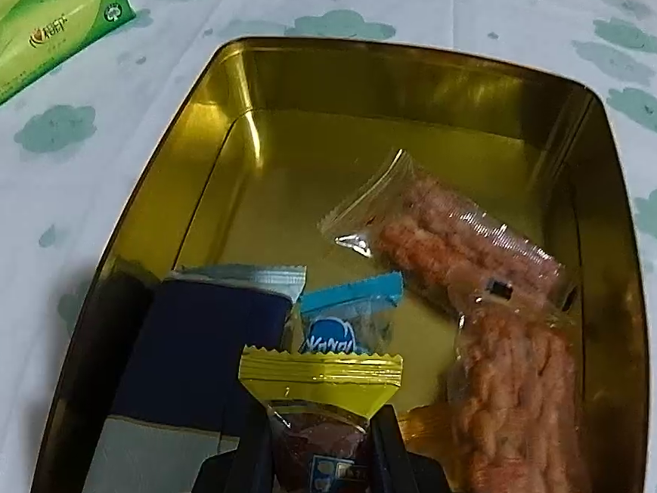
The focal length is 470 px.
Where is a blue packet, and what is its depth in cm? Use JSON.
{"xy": [344, 316], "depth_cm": 15.6}
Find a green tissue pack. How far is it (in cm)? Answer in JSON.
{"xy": [66, 2], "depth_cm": 25.1}
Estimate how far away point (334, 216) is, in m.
0.20
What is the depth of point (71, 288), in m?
0.20
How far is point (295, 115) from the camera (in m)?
0.23
